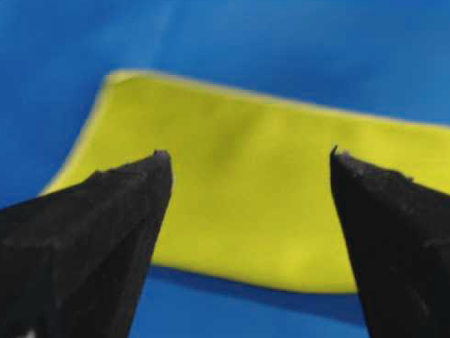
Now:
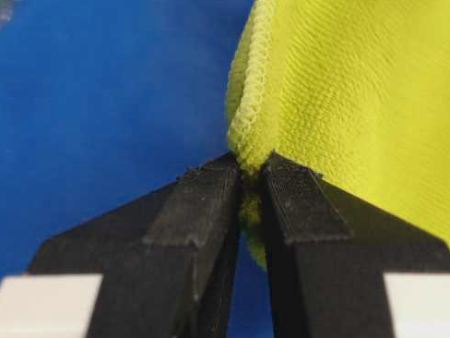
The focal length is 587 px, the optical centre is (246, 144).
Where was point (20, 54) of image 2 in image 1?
out of view
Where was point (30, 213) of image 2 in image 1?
out of view
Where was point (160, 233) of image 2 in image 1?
on the gripper
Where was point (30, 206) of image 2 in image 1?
out of view
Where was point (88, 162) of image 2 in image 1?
out of view
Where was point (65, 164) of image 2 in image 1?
out of view
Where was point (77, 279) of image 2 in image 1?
out of view
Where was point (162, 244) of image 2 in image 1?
on the gripper
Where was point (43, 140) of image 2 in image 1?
out of view
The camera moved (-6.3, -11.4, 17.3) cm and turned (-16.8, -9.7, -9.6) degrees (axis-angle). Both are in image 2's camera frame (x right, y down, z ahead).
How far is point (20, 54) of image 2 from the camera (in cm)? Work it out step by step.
Same point in image 1: out of view, so can't triangulate
Depth by eye ≈ 24.2 cm
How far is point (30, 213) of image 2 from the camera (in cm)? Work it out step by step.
Same point in image 1: out of view, so can't triangulate
Depth by eye ≈ 21.9 cm
